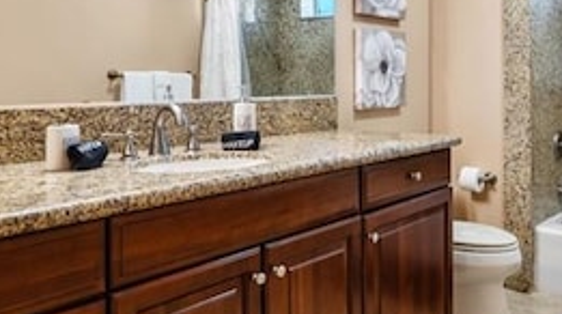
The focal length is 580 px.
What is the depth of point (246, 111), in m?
2.109
